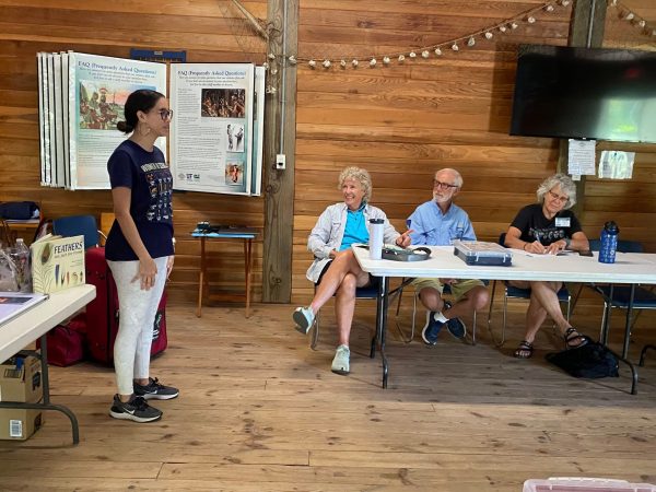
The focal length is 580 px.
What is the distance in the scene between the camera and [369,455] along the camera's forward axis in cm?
231

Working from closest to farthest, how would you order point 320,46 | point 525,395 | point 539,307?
point 525,395
point 539,307
point 320,46

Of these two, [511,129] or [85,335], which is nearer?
[85,335]

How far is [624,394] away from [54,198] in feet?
13.0

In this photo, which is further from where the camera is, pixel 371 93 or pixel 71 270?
pixel 371 93

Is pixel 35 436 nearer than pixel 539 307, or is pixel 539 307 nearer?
pixel 35 436

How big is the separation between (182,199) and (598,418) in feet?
10.2

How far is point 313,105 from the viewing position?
430cm

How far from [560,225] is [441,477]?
2.01m

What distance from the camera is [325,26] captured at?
4223mm

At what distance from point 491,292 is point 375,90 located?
1.77 metres

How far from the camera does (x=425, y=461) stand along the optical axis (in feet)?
7.48

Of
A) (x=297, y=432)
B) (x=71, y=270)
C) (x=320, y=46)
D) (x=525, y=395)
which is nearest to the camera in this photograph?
(x=71, y=270)

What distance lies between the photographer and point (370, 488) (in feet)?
6.84

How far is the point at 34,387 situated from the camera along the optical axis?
2422 mm

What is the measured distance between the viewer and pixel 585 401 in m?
2.91

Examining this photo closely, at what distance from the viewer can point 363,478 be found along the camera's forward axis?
7.04 ft

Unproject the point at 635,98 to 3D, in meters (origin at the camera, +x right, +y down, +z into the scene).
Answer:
(2.24, -1.07, 4.22)

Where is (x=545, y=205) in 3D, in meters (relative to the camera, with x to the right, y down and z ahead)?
(1.35, -0.26, 3.62)

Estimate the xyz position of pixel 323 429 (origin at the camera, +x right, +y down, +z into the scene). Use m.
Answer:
(-0.02, 0.79, 2.52)

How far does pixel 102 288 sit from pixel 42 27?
7.42 ft

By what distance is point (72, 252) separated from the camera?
6.77 feet

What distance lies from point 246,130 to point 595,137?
2.55m
